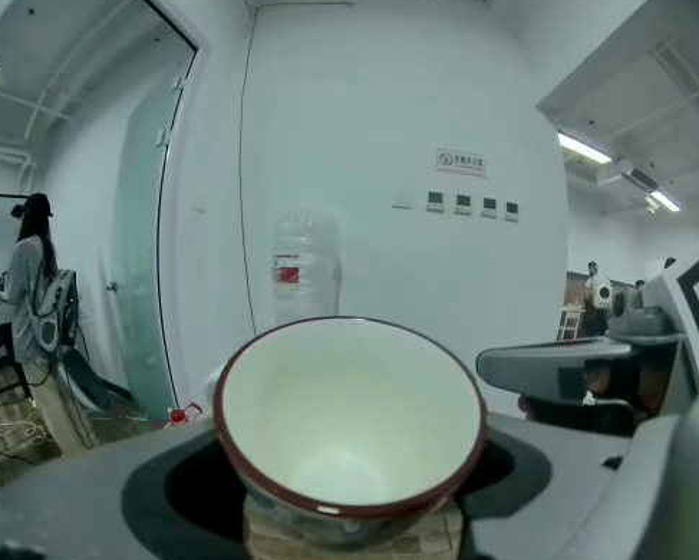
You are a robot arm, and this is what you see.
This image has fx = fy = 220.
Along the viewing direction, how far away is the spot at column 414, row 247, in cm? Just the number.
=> 97.8
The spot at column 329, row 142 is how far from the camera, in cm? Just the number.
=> 97.5
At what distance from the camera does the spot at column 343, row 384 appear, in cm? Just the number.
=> 9.3
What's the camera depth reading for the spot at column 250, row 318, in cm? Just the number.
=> 101.1
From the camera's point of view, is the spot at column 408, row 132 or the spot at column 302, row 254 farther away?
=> spot at column 408, row 132
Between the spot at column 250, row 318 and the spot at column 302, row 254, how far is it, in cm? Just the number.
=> 49.6
